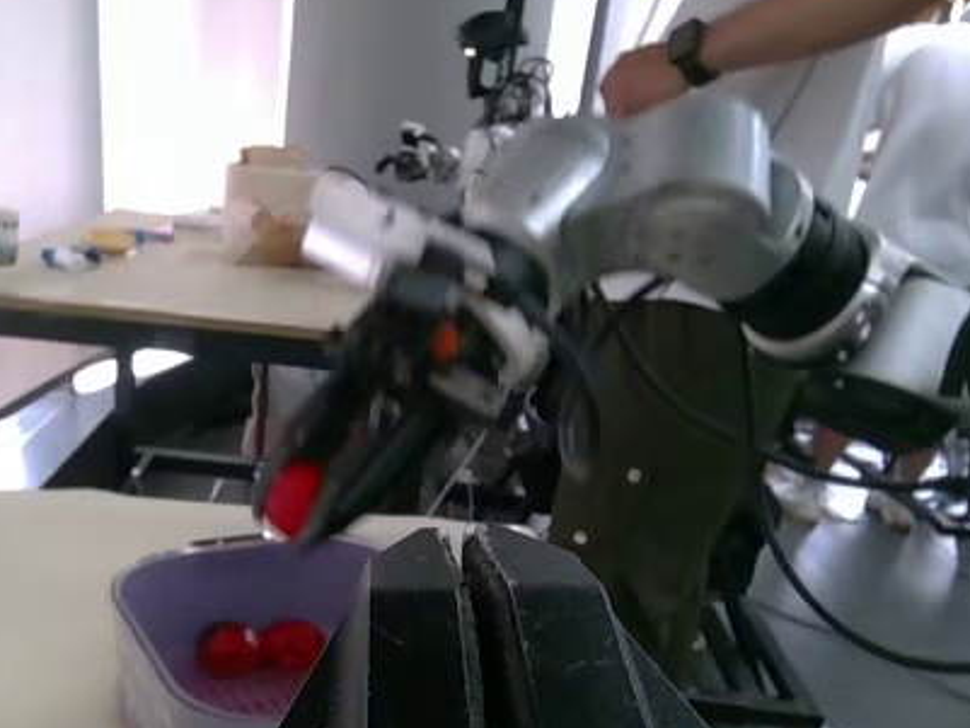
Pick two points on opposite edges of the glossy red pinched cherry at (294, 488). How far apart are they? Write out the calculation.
Actual size ≈ 2.7 cm
Edges: (278, 528), (306, 463)
Apparent size = √((306 − 278)² + (528 − 463)²) = 71 px
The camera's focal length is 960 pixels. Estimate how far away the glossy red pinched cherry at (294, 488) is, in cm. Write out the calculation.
Distance = focal length × actual size ÷ apparent size = 960 × 2.7 ÷ 71 = 36.5 cm
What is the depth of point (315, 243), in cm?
32.8
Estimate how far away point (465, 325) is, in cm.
30.8
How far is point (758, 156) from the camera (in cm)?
35.1
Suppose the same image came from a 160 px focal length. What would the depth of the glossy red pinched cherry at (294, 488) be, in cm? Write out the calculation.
Distance = focal length × actual size ÷ apparent size = 160 × 2.7 ÷ 71 = 6.1 cm
